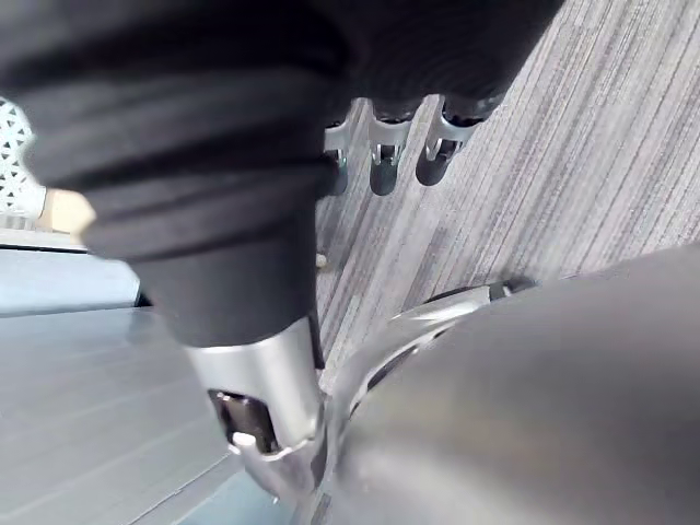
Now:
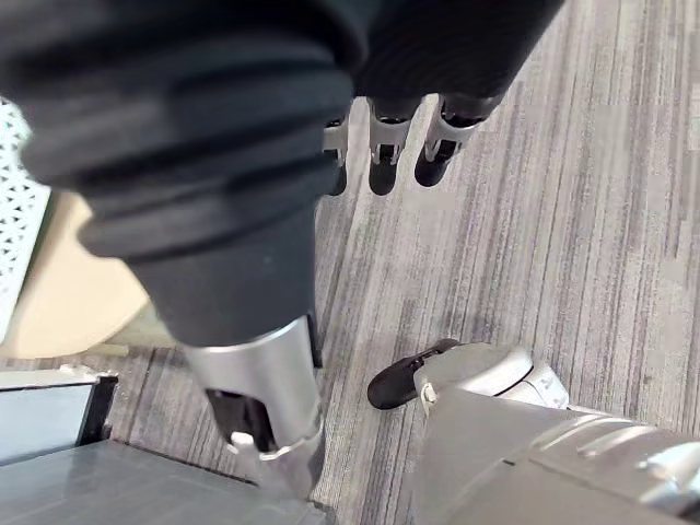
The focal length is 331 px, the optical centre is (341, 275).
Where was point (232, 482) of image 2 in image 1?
hidden
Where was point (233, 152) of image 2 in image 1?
on the gripper
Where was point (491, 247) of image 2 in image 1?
[549, 181]
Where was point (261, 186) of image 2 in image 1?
on the gripper
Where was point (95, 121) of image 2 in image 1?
on the gripper
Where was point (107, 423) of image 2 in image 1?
hidden
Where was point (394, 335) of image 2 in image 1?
[418, 262]
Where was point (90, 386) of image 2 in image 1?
hidden
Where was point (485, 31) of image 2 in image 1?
on the gripper
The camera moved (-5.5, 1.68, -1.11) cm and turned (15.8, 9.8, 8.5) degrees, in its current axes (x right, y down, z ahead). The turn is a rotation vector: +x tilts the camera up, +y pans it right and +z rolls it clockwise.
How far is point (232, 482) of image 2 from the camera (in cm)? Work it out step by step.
Same point in image 1: hidden, so can't triangulate
Depth ≈ 59.9 cm
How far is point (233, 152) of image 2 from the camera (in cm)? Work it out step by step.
Same point in image 1: it moves with the camera, so can't triangulate
Depth ≈ 4.4 cm
